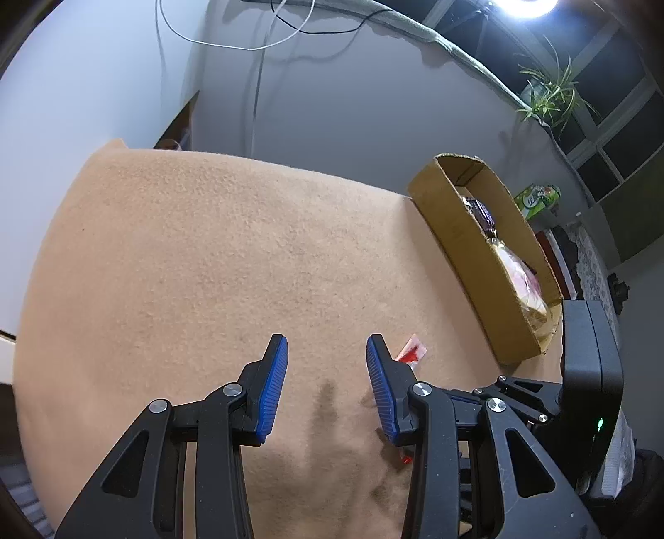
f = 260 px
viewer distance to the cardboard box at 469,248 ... 9.5 inches.
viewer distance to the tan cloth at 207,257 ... 7.0 inches.
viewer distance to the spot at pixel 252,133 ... 23.6 inches.
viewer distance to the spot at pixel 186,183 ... 7.7 inches.
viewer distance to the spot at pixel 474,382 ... 8.8 inches.
